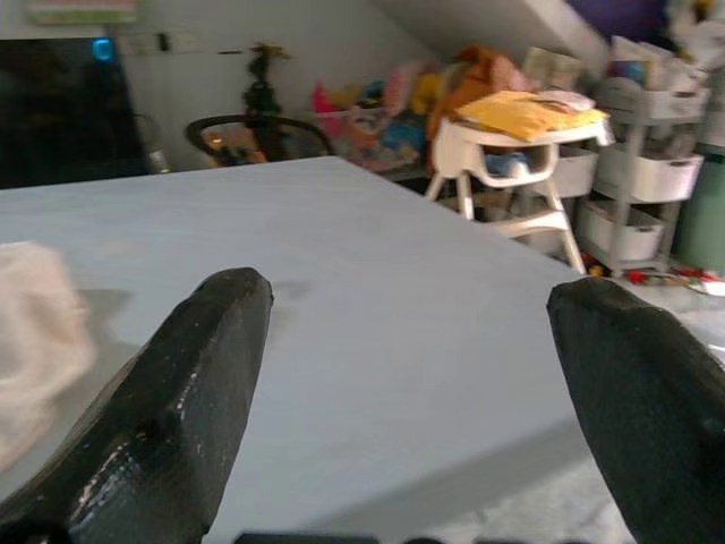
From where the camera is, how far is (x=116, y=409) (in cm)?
5.8

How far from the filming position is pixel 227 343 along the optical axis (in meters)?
0.074

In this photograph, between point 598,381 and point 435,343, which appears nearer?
point 598,381

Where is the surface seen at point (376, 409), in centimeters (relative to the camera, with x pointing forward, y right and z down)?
(27.5, 0.9, 8.4)

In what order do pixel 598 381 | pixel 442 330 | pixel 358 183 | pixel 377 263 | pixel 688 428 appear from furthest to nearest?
pixel 358 183 → pixel 377 263 → pixel 442 330 → pixel 598 381 → pixel 688 428

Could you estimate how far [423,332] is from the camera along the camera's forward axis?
0.346 m

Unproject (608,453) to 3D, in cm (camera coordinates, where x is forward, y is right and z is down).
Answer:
(8.0, 4.3, 3.2)

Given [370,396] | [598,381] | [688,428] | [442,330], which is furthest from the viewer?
[442,330]

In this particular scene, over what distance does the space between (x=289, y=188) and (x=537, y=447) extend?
2.146ft

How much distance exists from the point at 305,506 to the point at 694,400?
0.198 meters

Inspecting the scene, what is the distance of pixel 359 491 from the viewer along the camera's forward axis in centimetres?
22.7

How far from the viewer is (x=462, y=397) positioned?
0.282 meters

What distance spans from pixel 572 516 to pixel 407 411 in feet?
3.004

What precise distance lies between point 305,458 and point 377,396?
61 millimetres

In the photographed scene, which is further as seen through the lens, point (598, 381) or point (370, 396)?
point (370, 396)

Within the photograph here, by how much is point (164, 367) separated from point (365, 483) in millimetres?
194

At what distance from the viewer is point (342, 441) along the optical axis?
0.254 meters

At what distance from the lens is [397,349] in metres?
0.328

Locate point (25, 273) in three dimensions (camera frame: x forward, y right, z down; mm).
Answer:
(247, -179, 3)

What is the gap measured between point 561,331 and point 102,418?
0.278 ft

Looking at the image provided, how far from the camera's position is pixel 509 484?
254 millimetres

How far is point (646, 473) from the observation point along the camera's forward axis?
70 millimetres

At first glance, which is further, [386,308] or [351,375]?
[386,308]
